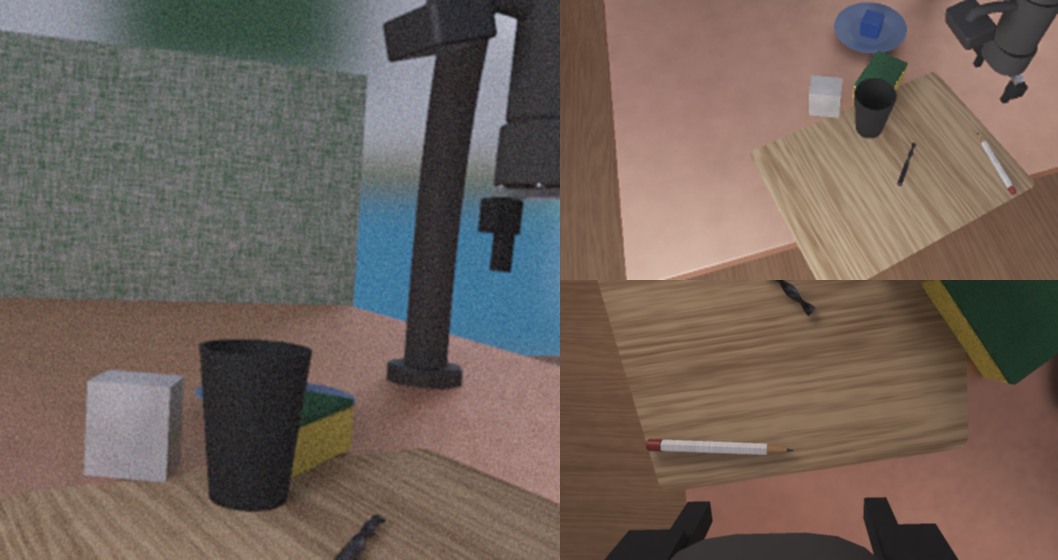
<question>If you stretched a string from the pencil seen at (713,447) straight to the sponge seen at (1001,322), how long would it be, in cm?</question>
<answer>24.5 cm</answer>
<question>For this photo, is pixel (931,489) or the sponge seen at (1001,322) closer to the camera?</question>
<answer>The sponge seen at (1001,322)</answer>
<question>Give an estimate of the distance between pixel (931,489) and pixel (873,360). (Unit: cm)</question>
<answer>13.8 cm</answer>
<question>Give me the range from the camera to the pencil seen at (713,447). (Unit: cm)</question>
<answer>27.9 cm</answer>
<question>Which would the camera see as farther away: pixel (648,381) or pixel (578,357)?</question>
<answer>Pixel (578,357)</answer>
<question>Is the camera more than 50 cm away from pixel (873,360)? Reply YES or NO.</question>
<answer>NO</answer>
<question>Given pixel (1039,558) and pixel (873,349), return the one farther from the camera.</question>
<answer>Pixel (1039,558)</answer>
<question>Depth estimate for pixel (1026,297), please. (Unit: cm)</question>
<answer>22.2 cm</answer>
